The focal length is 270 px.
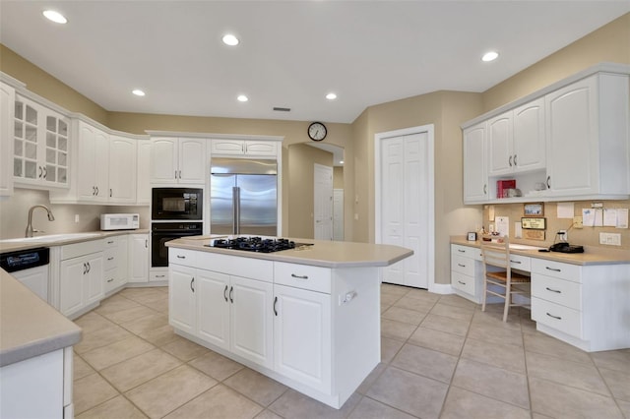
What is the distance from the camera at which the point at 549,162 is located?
2.79m

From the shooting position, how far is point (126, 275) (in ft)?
13.5

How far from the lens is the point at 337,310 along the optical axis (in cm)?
161

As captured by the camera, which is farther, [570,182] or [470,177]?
[470,177]

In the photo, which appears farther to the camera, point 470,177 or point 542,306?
point 470,177

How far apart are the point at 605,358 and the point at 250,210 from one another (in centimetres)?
425

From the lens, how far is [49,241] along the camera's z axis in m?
2.79

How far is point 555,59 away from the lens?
3.01 m

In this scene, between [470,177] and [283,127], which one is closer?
[470,177]

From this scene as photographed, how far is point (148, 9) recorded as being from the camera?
91.7 inches

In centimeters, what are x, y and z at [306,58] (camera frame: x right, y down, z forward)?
(-10, -176, 311)

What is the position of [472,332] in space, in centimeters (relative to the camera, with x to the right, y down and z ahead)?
(157, 123, 266)

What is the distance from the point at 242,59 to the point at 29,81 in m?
2.55

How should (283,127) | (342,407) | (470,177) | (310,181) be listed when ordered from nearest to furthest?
(342,407), (470,177), (283,127), (310,181)

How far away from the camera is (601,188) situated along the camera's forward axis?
2.38 metres

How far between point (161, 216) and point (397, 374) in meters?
3.91

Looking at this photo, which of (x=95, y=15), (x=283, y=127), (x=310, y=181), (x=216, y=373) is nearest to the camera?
(x=216, y=373)

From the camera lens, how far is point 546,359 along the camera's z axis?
2189 millimetres

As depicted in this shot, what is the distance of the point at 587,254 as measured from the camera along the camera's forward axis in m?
2.59

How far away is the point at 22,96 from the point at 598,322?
5856mm

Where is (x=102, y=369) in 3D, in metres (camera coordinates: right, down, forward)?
(-1.66, 1.25, 2.09)

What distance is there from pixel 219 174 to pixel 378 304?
3.33 m

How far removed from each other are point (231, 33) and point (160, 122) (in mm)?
2886
